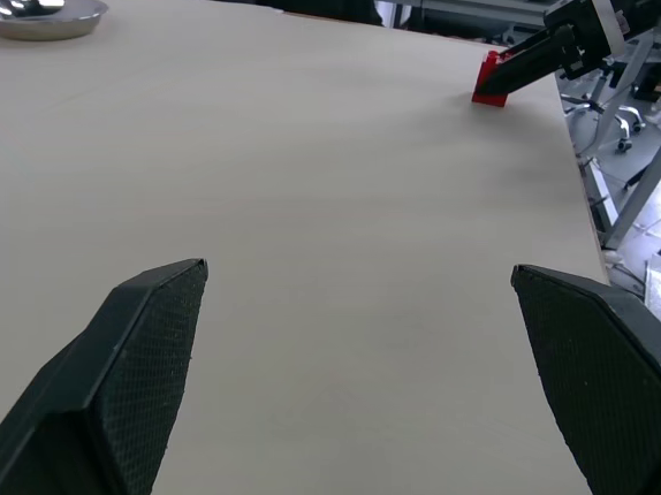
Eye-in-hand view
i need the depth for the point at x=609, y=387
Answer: 2.7 inches
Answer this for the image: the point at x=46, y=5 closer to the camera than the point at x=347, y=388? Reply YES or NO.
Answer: NO
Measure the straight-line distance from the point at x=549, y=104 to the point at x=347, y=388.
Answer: 15.6 inches
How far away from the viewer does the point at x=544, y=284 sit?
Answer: 3.6 inches
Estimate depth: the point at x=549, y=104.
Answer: 17.5 inches
